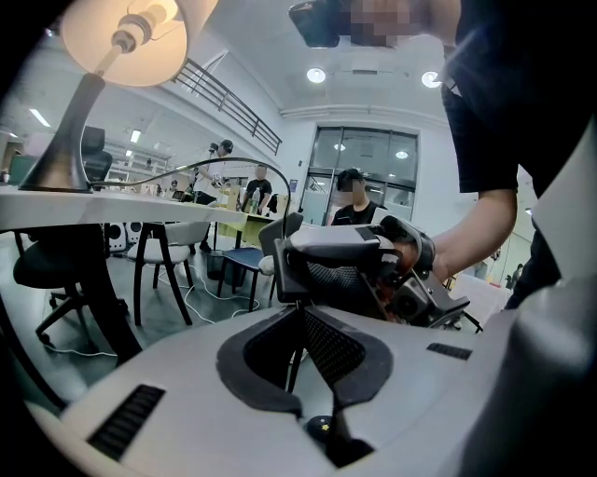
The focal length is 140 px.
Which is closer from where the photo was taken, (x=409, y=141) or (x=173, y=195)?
(x=173, y=195)

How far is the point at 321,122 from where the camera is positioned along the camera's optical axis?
3986 mm

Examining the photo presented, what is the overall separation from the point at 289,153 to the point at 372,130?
2909mm

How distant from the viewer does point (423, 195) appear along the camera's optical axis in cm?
307.0

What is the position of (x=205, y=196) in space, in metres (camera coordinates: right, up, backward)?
(-1.222, 0.555, -1.627)

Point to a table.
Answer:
(56,210)

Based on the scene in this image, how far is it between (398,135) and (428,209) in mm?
2562

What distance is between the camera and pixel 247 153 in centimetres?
332.0

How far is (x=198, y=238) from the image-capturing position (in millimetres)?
732

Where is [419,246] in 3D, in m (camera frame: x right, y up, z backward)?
(0.118, -0.008, -0.114)

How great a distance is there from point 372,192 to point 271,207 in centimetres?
314.9

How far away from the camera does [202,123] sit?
6.623ft

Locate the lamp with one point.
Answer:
(121, 42)

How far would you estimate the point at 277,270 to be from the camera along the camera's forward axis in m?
0.11

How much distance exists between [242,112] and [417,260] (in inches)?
183.46

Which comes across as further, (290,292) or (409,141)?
(409,141)

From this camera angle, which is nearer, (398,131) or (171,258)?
(171,258)

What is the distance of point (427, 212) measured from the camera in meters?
3.04

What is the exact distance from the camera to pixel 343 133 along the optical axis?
159.11 inches
